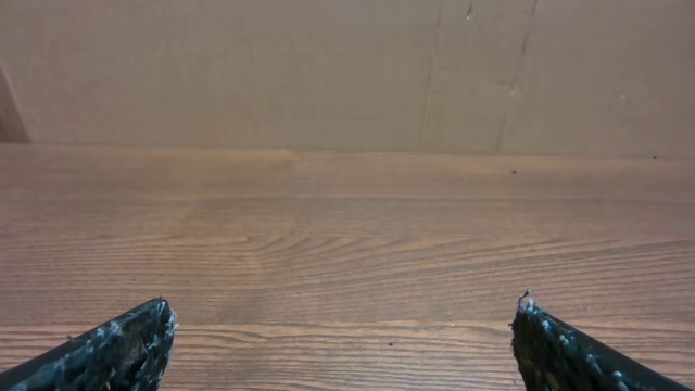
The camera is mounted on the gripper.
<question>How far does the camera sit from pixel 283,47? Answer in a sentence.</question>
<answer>Along the camera's viewing axis, pixel 283,47 is 54.0 cm out.</answer>
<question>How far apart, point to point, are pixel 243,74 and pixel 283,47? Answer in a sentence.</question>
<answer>Taking depth into account, pixel 243,74 and pixel 283,47 are 7.7 cm apart.</answer>
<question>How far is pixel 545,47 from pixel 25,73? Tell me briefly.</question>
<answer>Straight-line distance, pixel 545,47 to pixel 25,73: 81.6 cm.</answer>
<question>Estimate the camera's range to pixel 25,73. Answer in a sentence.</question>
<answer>The depth of pixel 25,73 is 54.2 cm.</answer>
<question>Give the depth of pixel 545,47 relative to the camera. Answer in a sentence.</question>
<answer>Judging by eye, pixel 545,47 is 55.6 cm from the camera.</answer>
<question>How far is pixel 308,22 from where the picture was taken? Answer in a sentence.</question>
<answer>The range from the camera to pixel 308,22 is 52.5 cm.</answer>
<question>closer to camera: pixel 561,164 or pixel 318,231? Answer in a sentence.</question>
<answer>Comparing how far pixel 561,164 and pixel 318,231 are from the camera, the nearer is pixel 318,231.</answer>
